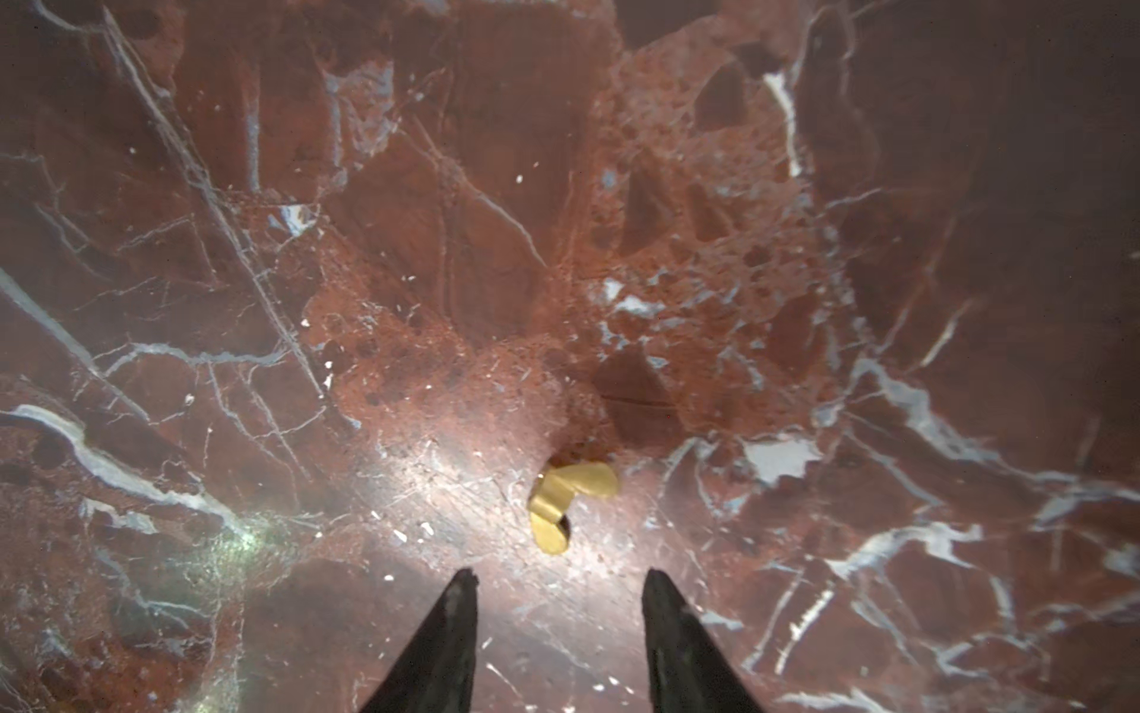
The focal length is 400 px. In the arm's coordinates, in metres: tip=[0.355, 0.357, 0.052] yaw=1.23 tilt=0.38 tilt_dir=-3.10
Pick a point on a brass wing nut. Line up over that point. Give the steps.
Brass wing nut: at (551, 491)
Spot straight below the gripper: (579, 505)
Offset right in the image ≈ -0.008 m
Offset up in the image ≈ 0.010 m
Image right, in the arm's axes = (cos(yaw), sin(yaw)) = (cos(1.23), sin(1.23)) = (0.334, 0.942)
Image up, in the arm's axes = (-sin(yaw), cos(yaw)) = (-0.942, 0.334)
Move = offset right × image right + offset up × image up = -0.008 × (0.334, 0.942) + 0.010 × (-0.942, 0.334) = (-0.012, -0.004) m
New position = tip + move = (0.355, 0.357) + (-0.012, -0.004) = (0.343, 0.353) m
Length of the move = √((-0.012)² + (-0.004)²) = 0.013 m
Lined up to begin with (within 0.02 m)? 0.013 < 0.02, so yes
